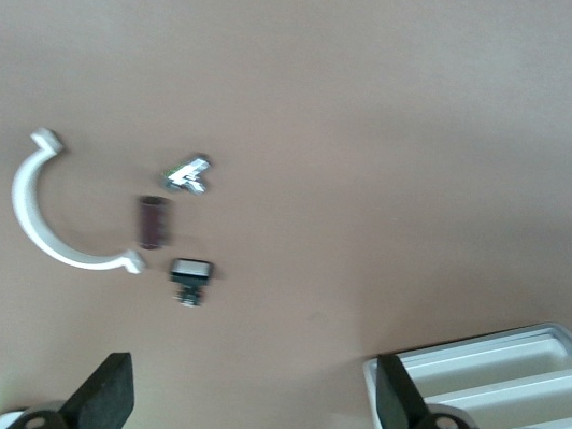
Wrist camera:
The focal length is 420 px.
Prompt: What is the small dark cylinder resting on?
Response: A plain brownish surface

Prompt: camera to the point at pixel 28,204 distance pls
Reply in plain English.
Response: Around 49.7 cm.

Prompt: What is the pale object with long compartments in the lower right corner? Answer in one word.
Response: Tray

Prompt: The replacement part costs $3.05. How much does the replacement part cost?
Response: The replacement part costs $3.05.

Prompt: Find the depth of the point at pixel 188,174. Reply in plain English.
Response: Depth: 48.3 cm.

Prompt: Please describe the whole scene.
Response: A few small parts lie on a plain brownish surface: a white curved piece, a shiny metallic piece, a dark cylinder and a small dark part with a pale top. Part of a pale tray with long compartments shows at the lower right. Two dark gripper fingers reach in from the bottom edge.

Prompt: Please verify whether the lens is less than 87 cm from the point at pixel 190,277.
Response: yes

